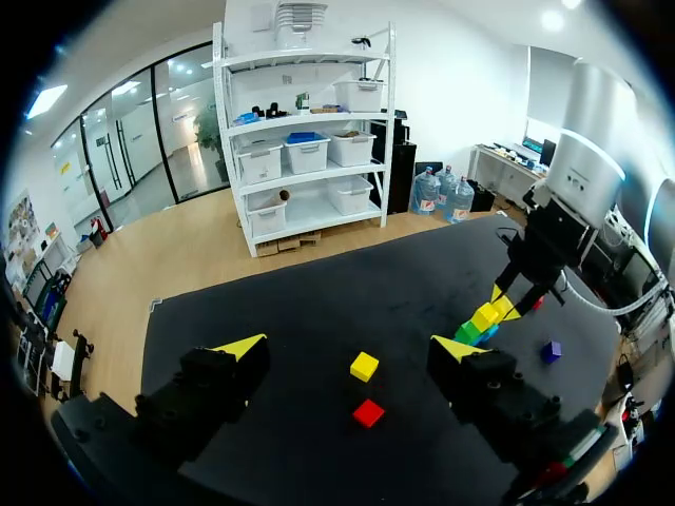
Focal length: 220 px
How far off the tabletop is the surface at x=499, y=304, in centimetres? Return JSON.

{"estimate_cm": 9.1}

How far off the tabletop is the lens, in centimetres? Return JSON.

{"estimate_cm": 33.4}

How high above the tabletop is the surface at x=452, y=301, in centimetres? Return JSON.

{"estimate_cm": 0.0}

